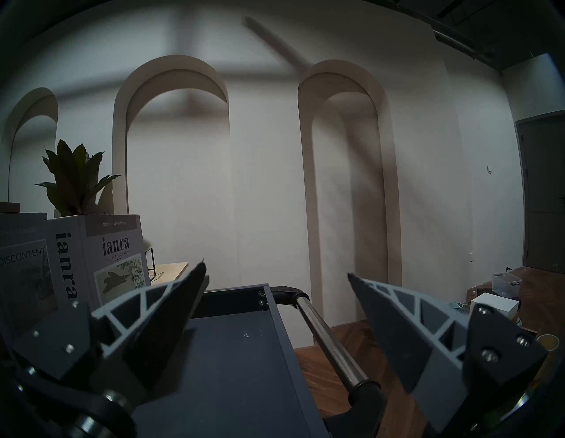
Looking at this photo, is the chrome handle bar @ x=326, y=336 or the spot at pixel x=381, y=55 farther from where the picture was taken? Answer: The spot at pixel x=381, y=55
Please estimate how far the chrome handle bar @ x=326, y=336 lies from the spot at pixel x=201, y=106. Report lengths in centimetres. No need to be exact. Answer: 176 cm
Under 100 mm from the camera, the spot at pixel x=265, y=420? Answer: Nope
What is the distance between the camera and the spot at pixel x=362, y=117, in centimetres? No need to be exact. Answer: 181 cm
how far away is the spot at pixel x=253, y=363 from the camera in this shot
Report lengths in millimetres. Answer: 281 mm
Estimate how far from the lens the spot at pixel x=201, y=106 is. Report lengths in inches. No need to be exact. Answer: 61 in
